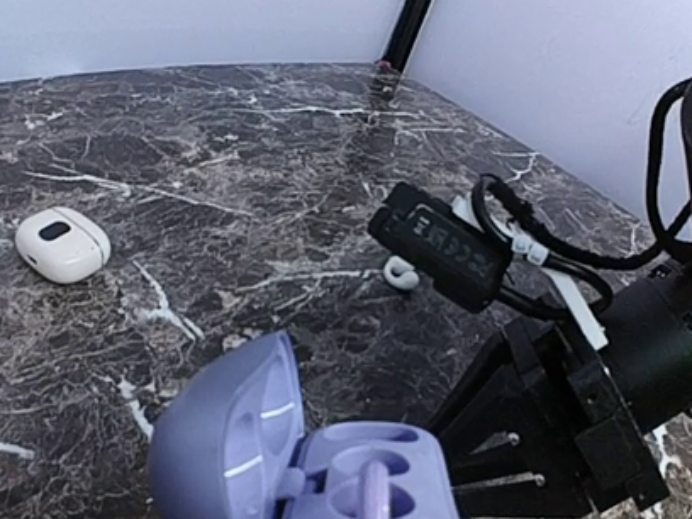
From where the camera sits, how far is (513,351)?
0.720 feet

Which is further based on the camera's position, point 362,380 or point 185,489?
point 362,380

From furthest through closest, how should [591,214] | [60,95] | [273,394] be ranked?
[591,214], [60,95], [273,394]

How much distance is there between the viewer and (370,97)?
28.60 inches

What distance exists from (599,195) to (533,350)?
59.9 centimetres

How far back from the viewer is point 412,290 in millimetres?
398

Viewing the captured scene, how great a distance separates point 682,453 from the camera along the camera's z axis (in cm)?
34.1

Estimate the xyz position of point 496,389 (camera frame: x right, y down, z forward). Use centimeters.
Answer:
(5.5, 4.8, 20.6)

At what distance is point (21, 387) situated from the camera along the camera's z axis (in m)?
0.234

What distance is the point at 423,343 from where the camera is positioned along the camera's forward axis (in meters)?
0.355

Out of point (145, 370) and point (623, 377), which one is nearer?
point (623, 377)

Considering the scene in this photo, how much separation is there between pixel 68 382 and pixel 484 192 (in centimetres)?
20.0

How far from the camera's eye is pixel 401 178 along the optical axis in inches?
21.51

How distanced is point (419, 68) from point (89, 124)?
657mm

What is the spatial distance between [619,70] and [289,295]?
2.133 feet

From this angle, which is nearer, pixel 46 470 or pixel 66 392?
pixel 46 470

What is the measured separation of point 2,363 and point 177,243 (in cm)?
14.3

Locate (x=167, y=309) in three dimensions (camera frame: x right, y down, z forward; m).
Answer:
(-0.098, 0.027, 0.307)

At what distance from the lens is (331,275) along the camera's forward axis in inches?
15.02

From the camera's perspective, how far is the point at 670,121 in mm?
712

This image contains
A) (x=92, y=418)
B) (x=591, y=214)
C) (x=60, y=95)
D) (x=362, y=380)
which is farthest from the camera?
(x=591, y=214)

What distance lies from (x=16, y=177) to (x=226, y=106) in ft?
0.820

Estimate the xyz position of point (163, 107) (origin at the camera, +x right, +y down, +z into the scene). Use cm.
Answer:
(-17.1, -14.2, 51.6)
